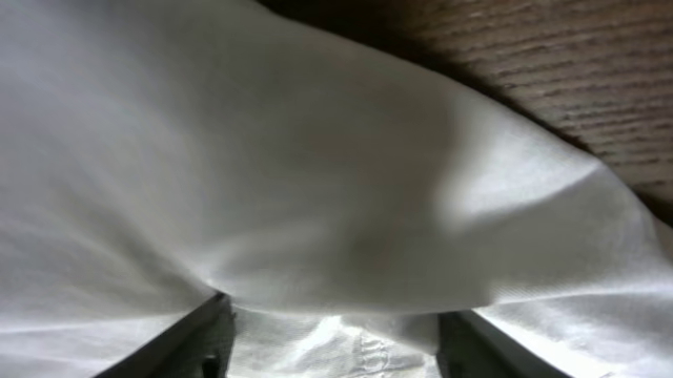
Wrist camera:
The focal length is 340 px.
the white fabric @ [242, 158] relative offset (hand frame) ... left by 20 mm; up by 46 mm; back by 2 mm
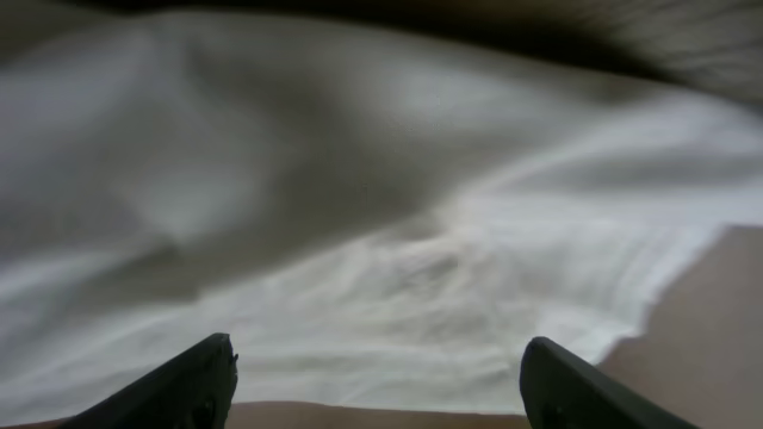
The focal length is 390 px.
the white fabric @ [385, 200] relative offset (hand frame) ... right by 2 mm; up by 22 mm; forward by 47 mm
